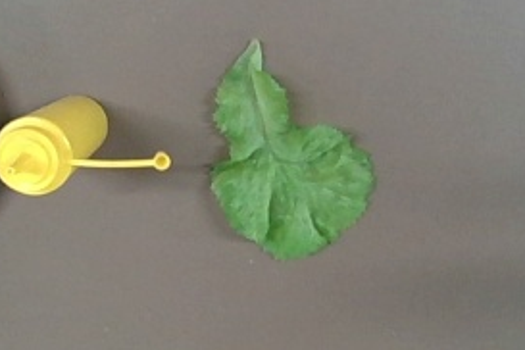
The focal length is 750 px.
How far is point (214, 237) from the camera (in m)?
0.600
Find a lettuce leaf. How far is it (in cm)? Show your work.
Pixel: (291, 185)
Edges: (215, 104), (341, 232)
Size in the image = √((341 − 215)² + (232 − 104)²) = 180 px
Physical size ≈ 14.2 cm
Distance = focal length × physical size ÷ size in the image = 750 × 14.2 ÷ 180 = 59.2 cm
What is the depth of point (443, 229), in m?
0.597
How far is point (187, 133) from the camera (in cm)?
58.2
